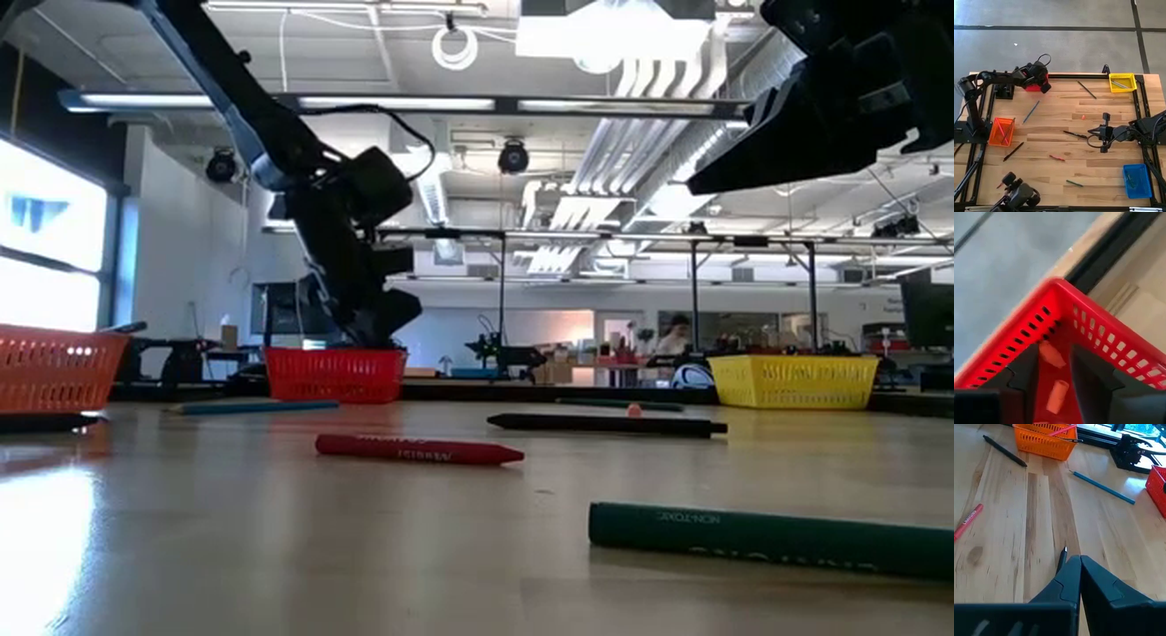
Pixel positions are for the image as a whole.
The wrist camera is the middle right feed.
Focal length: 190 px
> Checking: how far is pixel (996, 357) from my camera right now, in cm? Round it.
12 centimetres
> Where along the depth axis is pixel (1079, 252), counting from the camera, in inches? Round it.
7 inches
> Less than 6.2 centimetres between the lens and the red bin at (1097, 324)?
no
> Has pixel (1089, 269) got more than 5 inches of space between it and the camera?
yes
